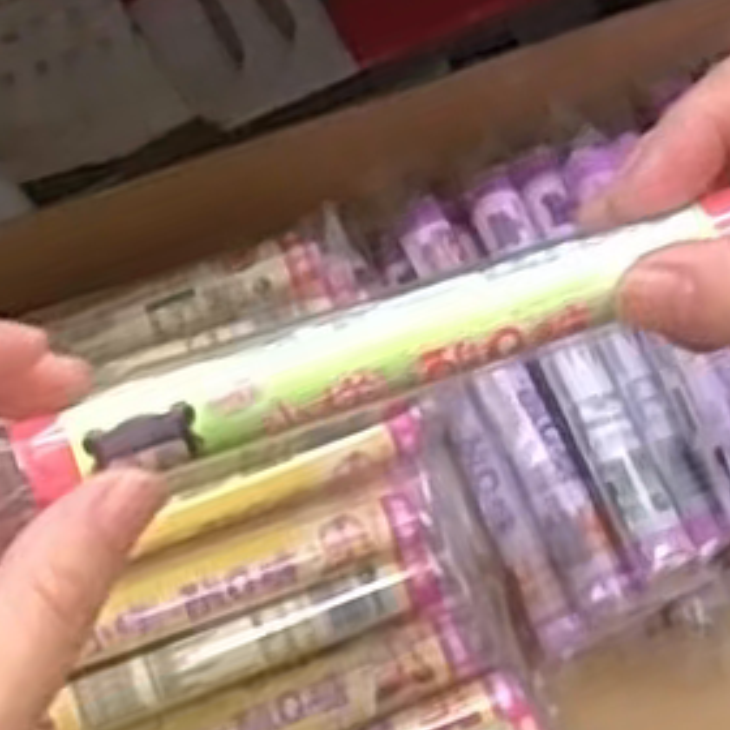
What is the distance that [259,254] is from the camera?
0.505 meters

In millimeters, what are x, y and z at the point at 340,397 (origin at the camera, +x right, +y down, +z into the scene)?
(-4, 6, 297)

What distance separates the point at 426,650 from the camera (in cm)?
47.2

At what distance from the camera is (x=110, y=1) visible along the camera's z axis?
2.236 feet

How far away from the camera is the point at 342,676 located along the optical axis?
471 mm

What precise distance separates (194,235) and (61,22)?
185mm

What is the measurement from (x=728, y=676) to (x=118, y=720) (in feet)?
0.582

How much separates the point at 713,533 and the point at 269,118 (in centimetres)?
26.9

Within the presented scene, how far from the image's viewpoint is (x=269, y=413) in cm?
29.5

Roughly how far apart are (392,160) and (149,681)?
183 mm

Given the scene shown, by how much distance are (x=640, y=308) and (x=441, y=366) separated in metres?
0.037

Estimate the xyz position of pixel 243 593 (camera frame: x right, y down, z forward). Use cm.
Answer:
(-3.4, 6.3, 46.9)

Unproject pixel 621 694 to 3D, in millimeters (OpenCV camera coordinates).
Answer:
(75, 96, 491)

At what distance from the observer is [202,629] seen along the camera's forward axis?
47.5 centimetres

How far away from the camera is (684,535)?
485 millimetres

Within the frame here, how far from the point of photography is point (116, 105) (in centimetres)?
66.5

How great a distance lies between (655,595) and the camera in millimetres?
476
